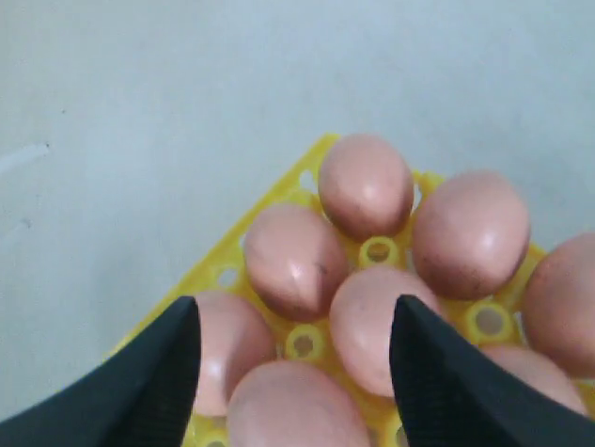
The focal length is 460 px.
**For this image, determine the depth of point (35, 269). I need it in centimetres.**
Around 29.7 centimeters

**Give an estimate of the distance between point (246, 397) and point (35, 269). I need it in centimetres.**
Around 20.7 centimeters

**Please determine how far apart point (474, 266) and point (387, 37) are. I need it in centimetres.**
Around 22.9 centimeters

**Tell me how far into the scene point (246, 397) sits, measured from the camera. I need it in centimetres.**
Around 15.2 centimeters

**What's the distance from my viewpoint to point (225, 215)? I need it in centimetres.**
Around 28.7 centimeters

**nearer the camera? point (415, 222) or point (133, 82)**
Point (415, 222)

